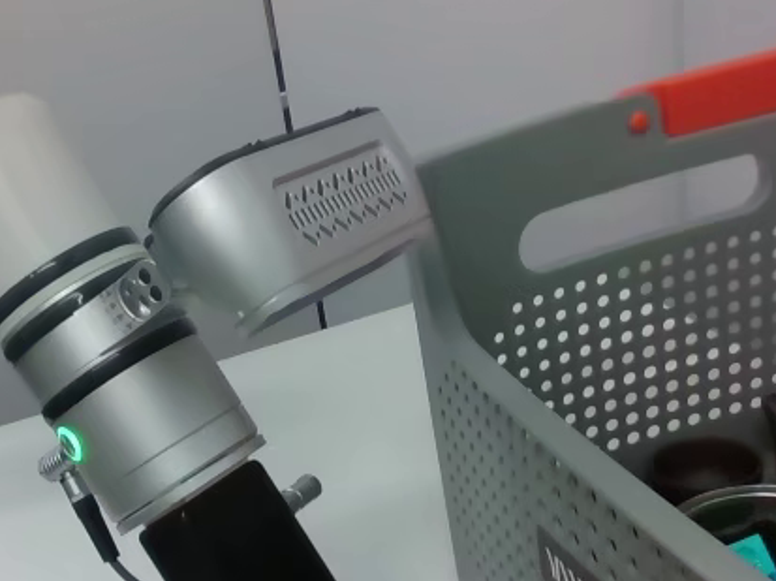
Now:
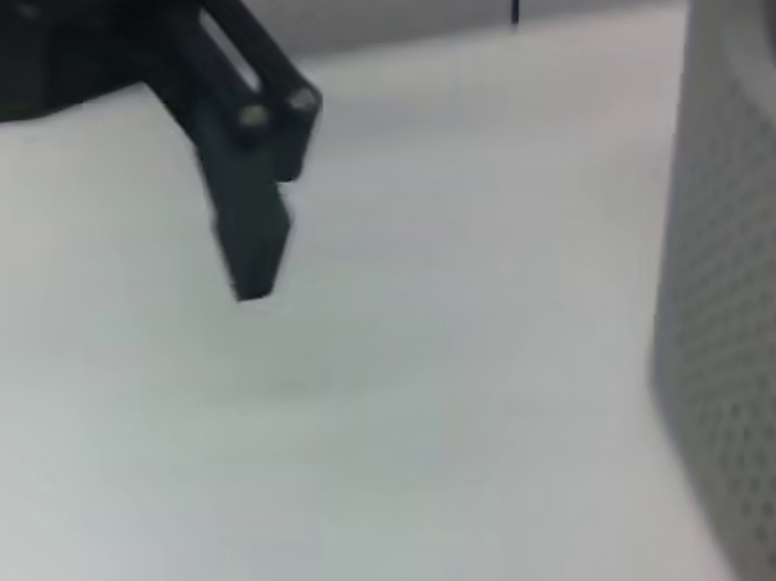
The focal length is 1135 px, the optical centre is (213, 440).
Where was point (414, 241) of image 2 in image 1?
hidden
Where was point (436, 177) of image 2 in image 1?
[275, 442]
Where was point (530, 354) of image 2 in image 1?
[372, 575]
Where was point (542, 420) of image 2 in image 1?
out of view
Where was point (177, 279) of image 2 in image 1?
[62, 559]
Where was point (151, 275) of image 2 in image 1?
[38, 559]
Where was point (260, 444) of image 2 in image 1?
out of view
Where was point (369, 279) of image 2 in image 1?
hidden
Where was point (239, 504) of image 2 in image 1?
out of view
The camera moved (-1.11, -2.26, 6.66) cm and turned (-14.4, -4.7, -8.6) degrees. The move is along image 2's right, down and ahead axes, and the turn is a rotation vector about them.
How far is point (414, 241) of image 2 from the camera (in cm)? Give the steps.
Match in image 1: hidden, so can't triangulate
Depth ≈ 55.4 cm
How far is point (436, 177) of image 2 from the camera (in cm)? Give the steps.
Match in image 1: (275, 442)
Lens distortion: small
Without the rotation = (275, 442) rotated by (14.4, 4.7, 8.6) degrees = (394, 168)
Shift in x = 394 - 436 = -42 px
Pixels from centre = 394 - 213 = 181 px
Depth = (focal length × move right - pixels from centre × move ahead) / shift = (1135 × (-1.11) - 181 × 6.66) / (-42) = (-1259.85 - 1205.46) / (-42) = -2465.31 / (-42) = 58.7 cm
